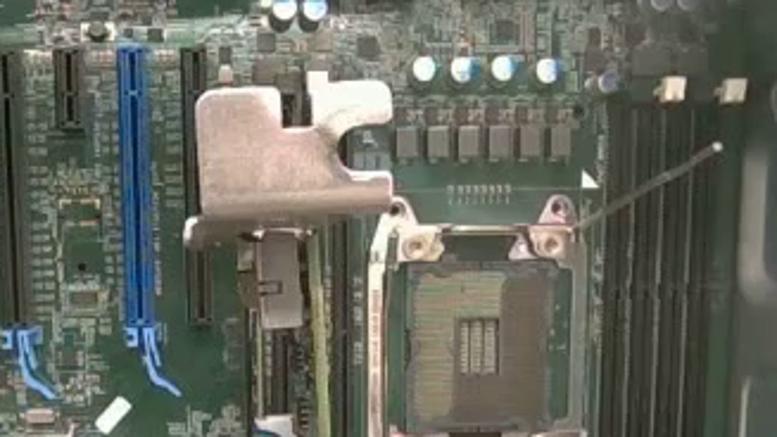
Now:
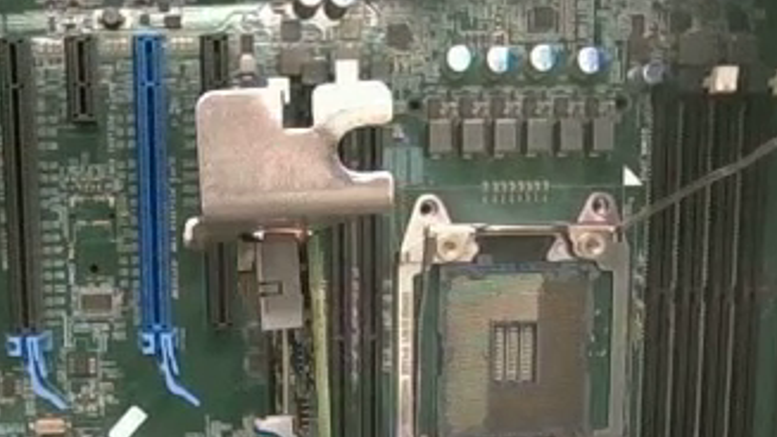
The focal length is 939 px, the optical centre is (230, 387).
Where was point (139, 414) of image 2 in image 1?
[123, 404]
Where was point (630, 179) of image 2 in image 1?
[588, 182]
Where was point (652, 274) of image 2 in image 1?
[608, 272]
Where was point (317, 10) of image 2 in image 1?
[291, 24]
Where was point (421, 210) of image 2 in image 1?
[390, 211]
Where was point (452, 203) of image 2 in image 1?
[419, 205]
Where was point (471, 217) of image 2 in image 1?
[437, 218]
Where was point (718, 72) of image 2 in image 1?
[667, 82]
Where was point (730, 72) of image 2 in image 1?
[678, 82]
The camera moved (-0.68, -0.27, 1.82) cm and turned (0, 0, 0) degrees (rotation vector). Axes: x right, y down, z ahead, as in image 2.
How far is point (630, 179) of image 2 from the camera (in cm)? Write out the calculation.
In image 1: (588, 182)
Lens distortion: small
Without the rotation = (588, 182) rotated by (0, 0, 0) degrees = (588, 182)
Parallax in x = 588 - 630 = -42 px
Pixels from centre = 588 - 230 = 358 px
Depth = (focal length * move right - pixels from centre * move ahead) / parallax = (939 * (-0.68) - 358 * 1.82) / (-42) = (-638.52 - 651.56) / (-42) = -1290.08 / (-42) = 30.7 cm
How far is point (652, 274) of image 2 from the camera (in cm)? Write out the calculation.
In image 1: (608, 272)
Lens distortion: small
Without the rotation = (608, 272) rotated by (0, 0, 0) degrees = (608, 272)
Parallax in x = 608 - 652 = -44 px
Pixels from centre = 608 - 230 = 378 px
Depth = (focal length * move right - pixels from centre * move ahead) / parallax = (939 * (-0.68) - 378 * 1.82) / (-44) = (-638.52 - 687.96) / (-44) = -1326.48 / (-44) = 30.1 cm
